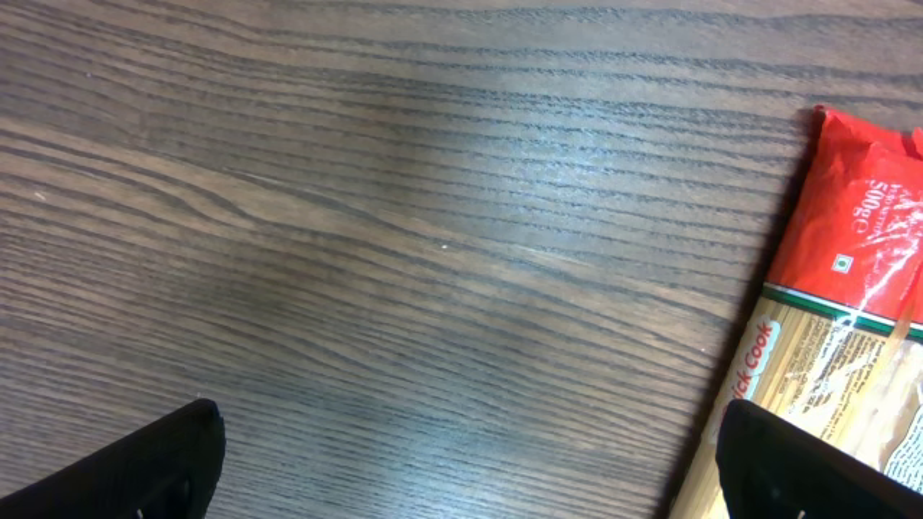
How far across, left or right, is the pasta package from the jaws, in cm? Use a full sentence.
In the left-right direction, the pasta package is displaced from the claw by 13.1 cm to the right.

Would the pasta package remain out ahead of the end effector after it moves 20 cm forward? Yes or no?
No

